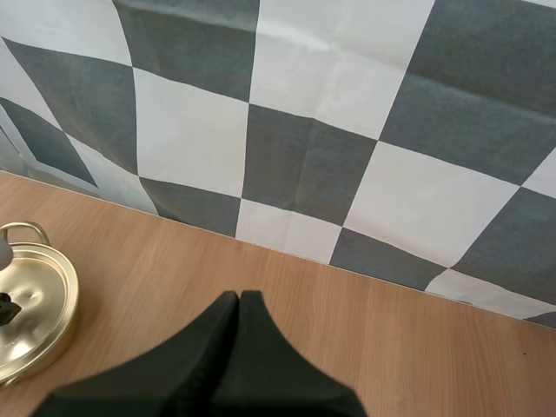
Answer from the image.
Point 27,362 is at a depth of 35.7 cm.
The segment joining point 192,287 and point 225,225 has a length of 11.1 cm.
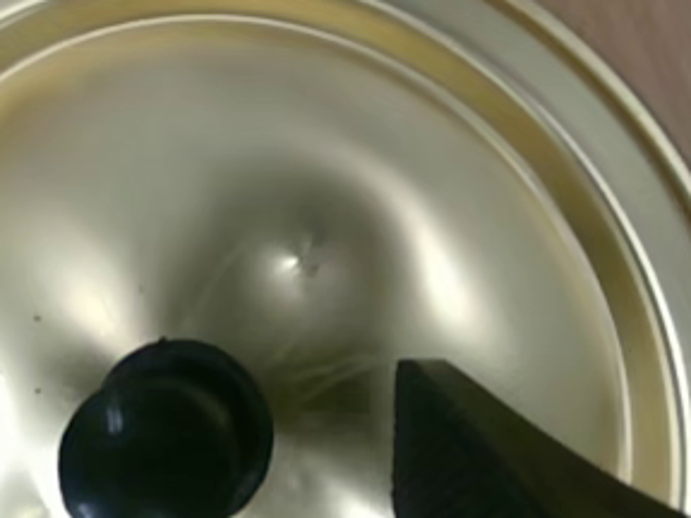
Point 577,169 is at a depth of 14.6 cm.
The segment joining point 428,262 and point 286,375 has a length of 2.9 cm.
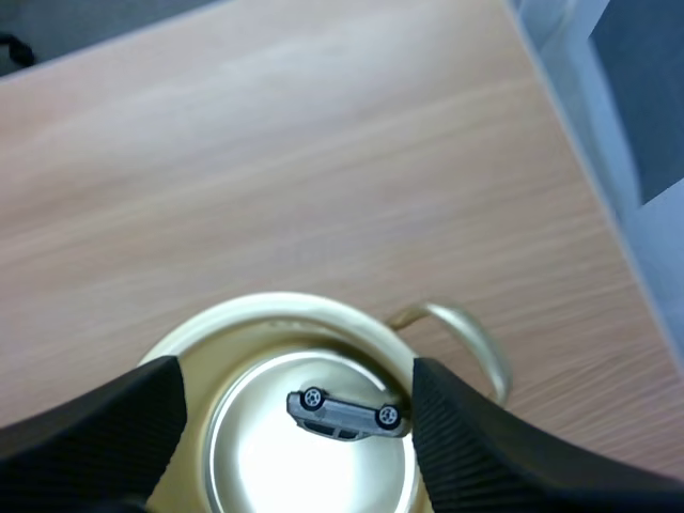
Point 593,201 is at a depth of 24.7 cm.
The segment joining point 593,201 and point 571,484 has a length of 23.6 cm.
